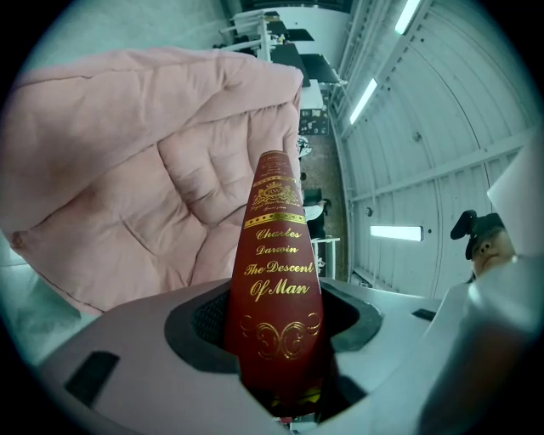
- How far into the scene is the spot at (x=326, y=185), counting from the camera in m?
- 3.23 meters
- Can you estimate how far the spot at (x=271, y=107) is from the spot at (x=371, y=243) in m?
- 3.29 meters
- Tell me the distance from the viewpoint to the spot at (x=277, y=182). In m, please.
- 0.13 meters
